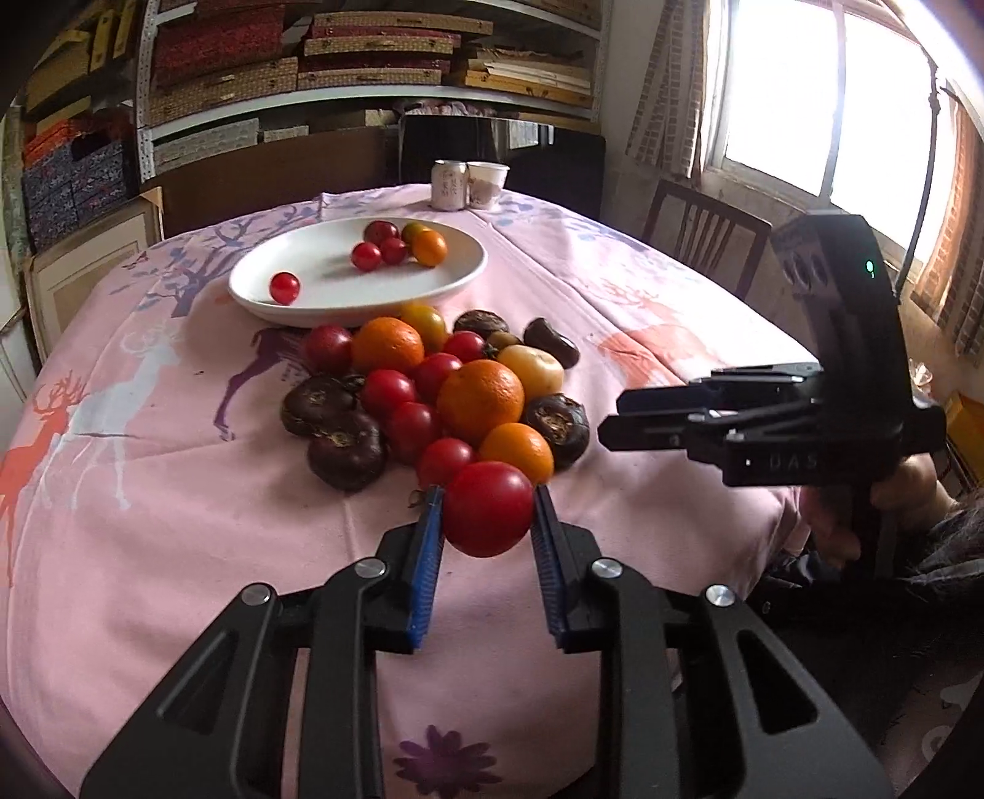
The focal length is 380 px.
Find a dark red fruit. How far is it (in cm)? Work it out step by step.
Pixel: (387, 389)
Opposite edges: (363, 406), (407, 376)
Apparent span = sqrt((407 - 363)^2 + (406 - 376)^2) = 53 px
True span: about 3.0 cm
Depth = focal length * true span / apparent span = 380 * 3.0 / 53 = 21.5 cm
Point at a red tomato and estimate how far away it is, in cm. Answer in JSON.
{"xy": [486, 517], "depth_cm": 10.5}
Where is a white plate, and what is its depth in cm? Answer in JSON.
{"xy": [336, 292], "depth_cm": 32.6}
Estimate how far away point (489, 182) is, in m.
0.584
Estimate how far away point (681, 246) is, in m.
0.898
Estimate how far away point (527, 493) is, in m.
0.112
